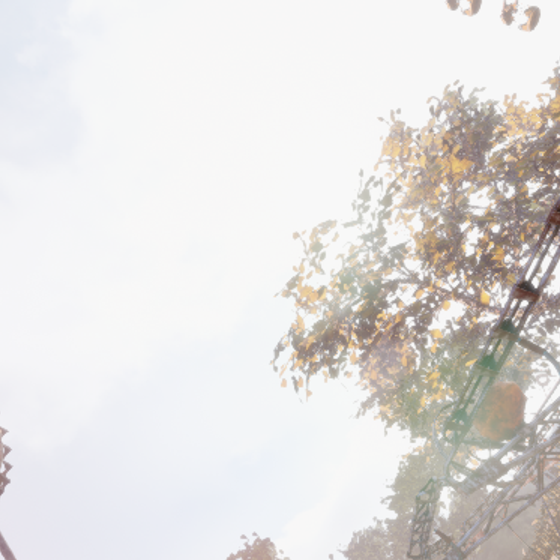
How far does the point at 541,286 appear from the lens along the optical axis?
288 cm

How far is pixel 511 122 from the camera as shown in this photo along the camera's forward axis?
2545 inches

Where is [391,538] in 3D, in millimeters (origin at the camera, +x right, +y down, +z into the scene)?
(13950, 31988, 54537)

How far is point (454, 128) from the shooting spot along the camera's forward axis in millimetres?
48665

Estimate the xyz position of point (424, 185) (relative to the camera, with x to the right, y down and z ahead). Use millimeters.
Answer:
(12197, -7607, 39482)

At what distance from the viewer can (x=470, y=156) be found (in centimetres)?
4687

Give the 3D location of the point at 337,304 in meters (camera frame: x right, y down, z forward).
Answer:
(4.51, 1.91, 35.27)

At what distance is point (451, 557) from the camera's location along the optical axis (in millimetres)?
5116

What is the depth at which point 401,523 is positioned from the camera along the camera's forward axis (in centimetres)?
5479

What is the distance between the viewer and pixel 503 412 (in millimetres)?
3787

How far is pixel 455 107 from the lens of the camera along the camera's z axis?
46.5 meters

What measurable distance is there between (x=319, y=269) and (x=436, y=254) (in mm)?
10039

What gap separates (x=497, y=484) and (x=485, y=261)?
102ft

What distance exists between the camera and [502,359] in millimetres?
3093
